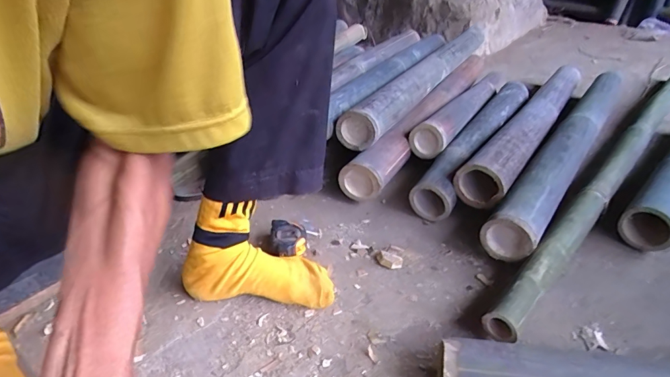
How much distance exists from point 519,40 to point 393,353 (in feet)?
6.101

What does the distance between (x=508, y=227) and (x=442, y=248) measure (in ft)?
0.388

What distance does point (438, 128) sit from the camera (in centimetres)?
77.2

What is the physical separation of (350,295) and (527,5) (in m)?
2.093

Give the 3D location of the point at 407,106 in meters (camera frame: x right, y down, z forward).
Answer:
(0.154, -0.174, 0.841)

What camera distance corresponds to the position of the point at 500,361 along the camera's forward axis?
1.332 ft

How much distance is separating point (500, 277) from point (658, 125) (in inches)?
28.05

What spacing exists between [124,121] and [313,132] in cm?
25.1

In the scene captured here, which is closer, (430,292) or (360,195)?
(430,292)

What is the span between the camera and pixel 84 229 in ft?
0.925

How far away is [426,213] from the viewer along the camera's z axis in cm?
69.6

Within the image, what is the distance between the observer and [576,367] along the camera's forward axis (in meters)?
0.394

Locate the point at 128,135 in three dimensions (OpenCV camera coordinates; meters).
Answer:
(-0.150, -0.038, 0.290)

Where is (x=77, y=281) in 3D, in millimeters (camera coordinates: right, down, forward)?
(-169, 61, 262)

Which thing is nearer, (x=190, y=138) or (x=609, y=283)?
(x=190, y=138)

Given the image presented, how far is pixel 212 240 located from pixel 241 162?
12.1 centimetres

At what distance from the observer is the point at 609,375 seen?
14.95 inches

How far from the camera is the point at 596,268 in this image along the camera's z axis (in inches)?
22.84

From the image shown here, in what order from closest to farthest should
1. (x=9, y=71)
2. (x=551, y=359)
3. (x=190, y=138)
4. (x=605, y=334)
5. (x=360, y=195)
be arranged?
(x=9, y=71)
(x=190, y=138)
(x=551, y=359)
(x=605, y=334)
(x=360, y=195)

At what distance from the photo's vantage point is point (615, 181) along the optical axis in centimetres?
66.5

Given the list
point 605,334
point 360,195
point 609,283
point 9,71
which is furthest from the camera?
point 360,195

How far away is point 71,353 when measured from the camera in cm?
23.7

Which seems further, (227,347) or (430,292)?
(430,292)
